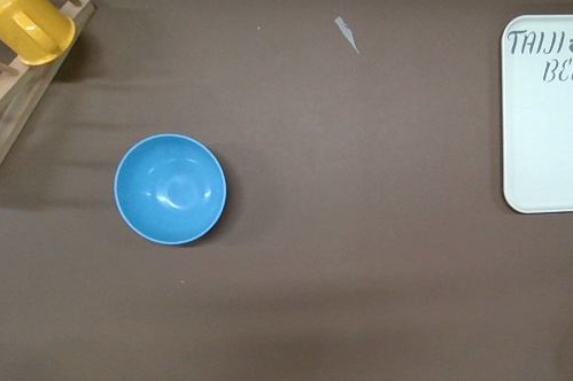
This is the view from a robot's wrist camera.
**Width of the blue bowl please. Use centimetres. No need to be exact.**
13cm

**How far back from the lens is the blue bowl, in centimetres? No need to be exact.**
58cm

